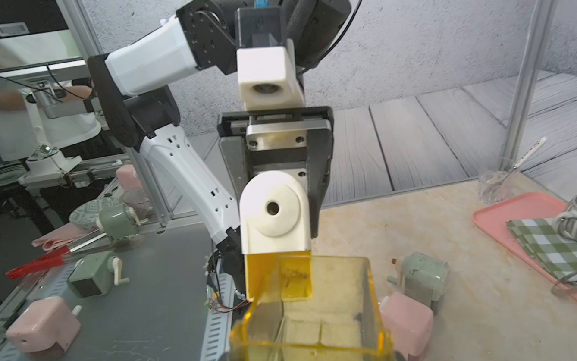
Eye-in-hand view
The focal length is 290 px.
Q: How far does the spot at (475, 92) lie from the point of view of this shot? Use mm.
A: 733
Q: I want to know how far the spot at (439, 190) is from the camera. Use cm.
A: 71.6
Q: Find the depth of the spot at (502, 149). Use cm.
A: 78.4
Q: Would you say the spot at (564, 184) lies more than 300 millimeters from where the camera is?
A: yes
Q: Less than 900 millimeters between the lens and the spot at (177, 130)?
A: yes
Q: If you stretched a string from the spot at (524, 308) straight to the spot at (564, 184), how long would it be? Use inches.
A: 15.3
